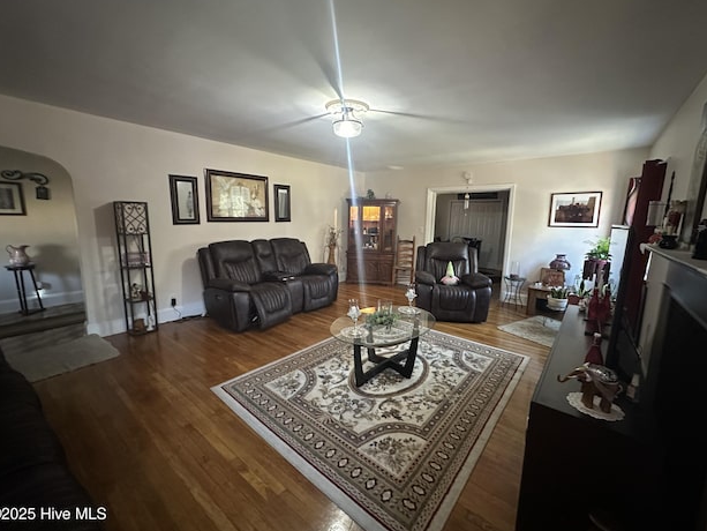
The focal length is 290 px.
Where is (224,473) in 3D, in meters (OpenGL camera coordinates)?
(-0.70, -1.13, -1.59)

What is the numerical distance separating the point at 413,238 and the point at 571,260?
105 inches

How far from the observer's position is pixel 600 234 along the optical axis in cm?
407

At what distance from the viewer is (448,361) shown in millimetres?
2782

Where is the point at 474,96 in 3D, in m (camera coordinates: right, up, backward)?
(0.96, 1.34, -2.25)

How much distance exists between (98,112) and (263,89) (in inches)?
78.1

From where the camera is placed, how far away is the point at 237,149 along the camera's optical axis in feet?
13.8

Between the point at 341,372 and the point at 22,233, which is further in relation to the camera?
the point at 22,233

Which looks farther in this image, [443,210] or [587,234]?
[443,210]

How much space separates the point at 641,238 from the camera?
8.48ft

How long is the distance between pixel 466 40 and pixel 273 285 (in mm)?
3061

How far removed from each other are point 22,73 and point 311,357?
3109 mm

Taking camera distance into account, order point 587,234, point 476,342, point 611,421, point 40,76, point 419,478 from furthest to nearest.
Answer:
point 587,234, point 476,342, point 40,76, point 419,478, point 611,421

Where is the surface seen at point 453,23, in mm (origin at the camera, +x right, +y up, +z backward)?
(505, 1214, -1420)

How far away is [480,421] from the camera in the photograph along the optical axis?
6.52ft

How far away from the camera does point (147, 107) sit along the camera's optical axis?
2.74 metres

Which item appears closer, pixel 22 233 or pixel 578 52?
pixel 578 52

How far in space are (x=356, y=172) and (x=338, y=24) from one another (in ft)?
16.0

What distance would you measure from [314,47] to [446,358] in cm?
274

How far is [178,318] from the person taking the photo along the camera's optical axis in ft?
12.6

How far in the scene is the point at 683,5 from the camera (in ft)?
4.08

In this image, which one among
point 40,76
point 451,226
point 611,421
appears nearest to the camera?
point 611,421

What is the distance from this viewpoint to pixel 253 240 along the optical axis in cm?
445
